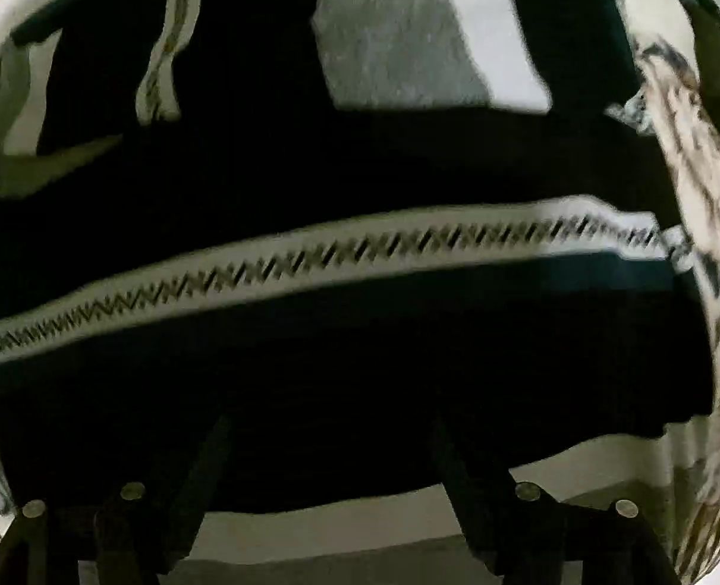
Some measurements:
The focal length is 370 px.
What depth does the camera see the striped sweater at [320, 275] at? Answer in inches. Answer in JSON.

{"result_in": 4.4}

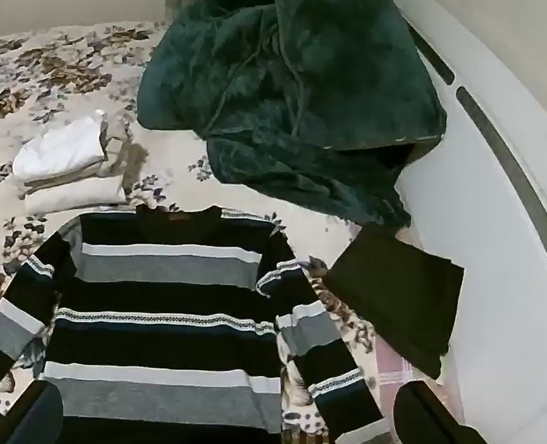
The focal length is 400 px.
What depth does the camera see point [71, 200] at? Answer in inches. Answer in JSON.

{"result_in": 31.8}

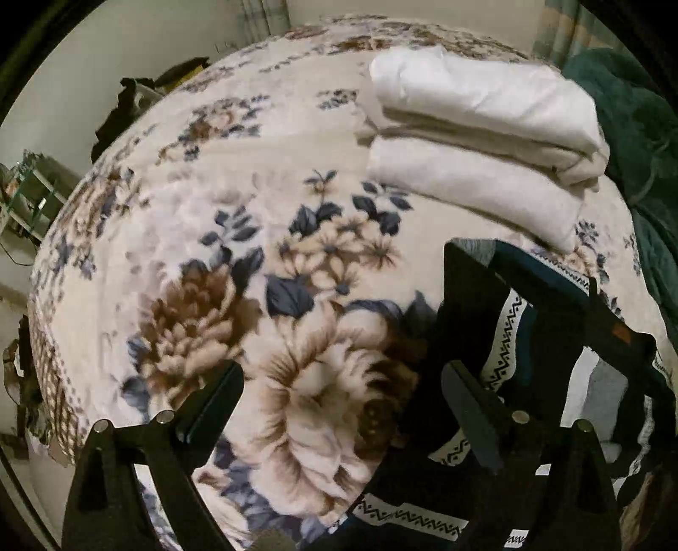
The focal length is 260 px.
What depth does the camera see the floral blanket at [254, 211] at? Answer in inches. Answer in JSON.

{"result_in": 9.5}

